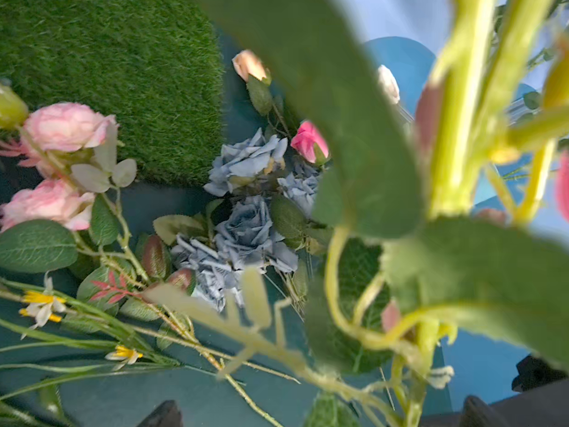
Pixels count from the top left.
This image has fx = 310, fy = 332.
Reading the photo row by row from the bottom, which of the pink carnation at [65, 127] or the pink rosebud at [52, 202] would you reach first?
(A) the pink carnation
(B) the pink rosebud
(B)
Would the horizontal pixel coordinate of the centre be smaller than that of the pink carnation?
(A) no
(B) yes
(A)
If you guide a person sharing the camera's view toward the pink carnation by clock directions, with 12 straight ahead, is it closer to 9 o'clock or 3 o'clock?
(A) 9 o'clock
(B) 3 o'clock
(A)
